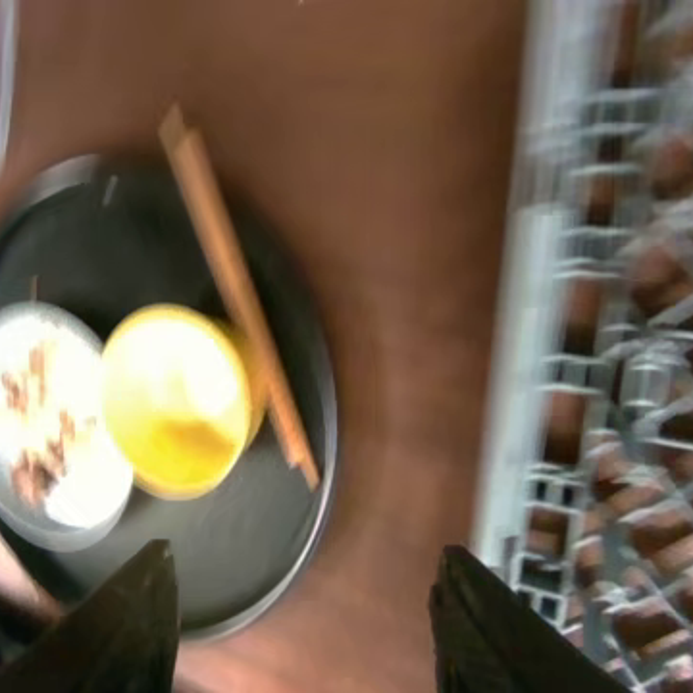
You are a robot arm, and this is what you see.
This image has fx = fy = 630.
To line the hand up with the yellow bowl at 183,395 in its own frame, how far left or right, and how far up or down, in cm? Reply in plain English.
The sideways and vertical offset from the gripper's axis to the yellow bowl at 183,395 is 9 cm left and 15 cm down.

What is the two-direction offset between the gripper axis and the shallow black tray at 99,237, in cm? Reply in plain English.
Move the gripper 16 cm left and 5 cm down.

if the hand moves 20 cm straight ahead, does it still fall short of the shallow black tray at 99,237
Yes.

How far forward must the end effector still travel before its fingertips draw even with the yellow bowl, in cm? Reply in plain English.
Roughly 33 cm.

